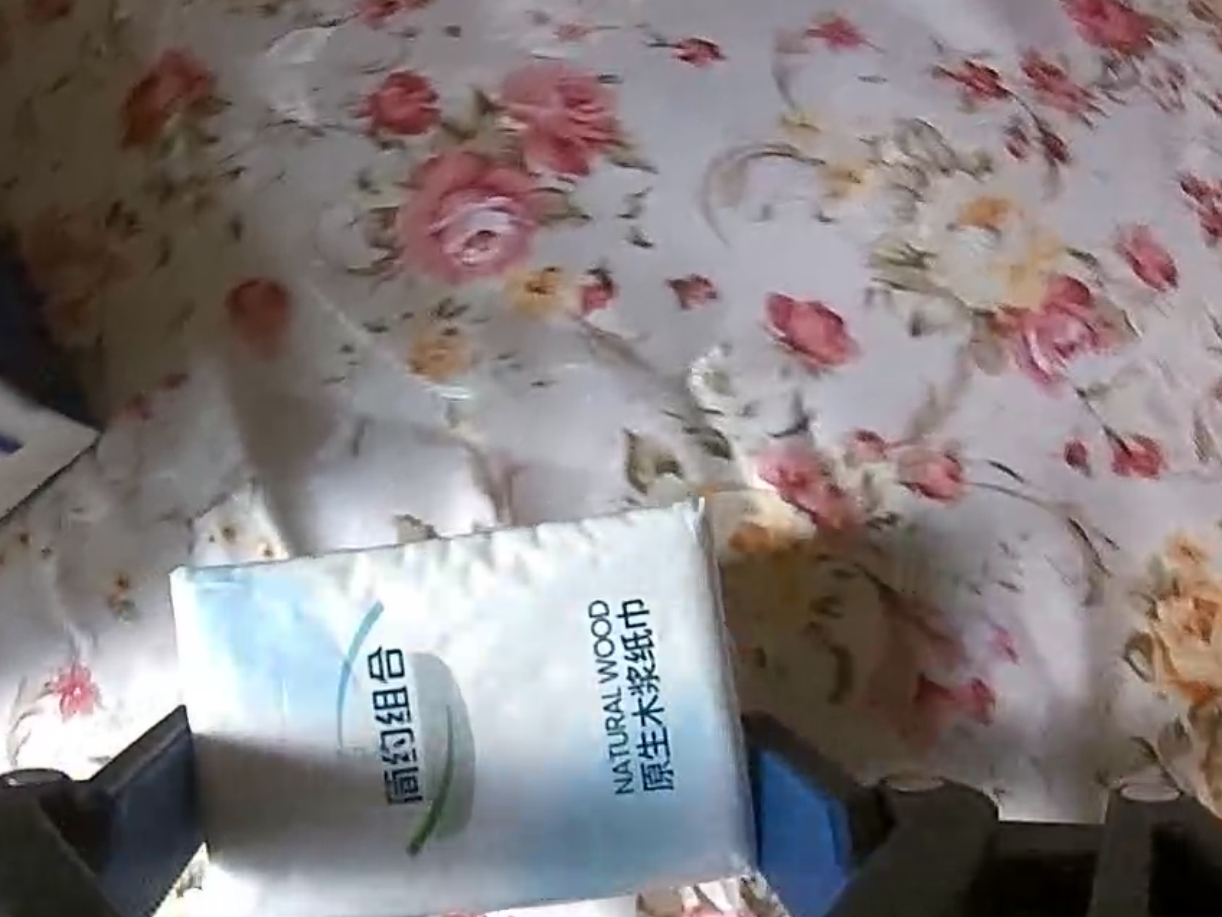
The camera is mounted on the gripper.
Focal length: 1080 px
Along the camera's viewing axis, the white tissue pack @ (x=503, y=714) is 11.6 centimeters out.
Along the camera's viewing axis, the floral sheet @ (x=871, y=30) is 20.6 centimeters out.
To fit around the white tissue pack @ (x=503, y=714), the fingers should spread 4.2 centimeters.
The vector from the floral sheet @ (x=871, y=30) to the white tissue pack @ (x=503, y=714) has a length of 17.0 centimeters.
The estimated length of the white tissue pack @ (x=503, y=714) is 6.0 centimeters.
